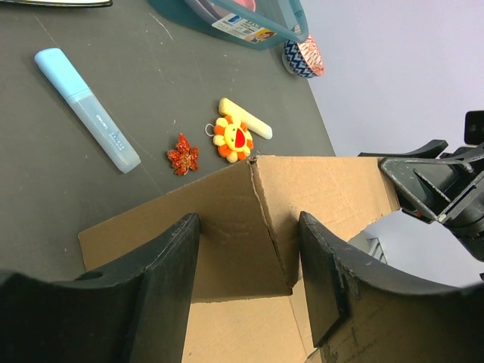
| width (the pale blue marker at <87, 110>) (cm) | 2.3 |
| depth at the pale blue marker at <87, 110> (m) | 0.251 |
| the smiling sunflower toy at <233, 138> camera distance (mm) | 394 |
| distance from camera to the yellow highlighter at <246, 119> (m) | 0.437 |
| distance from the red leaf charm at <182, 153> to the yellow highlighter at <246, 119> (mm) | 141 |
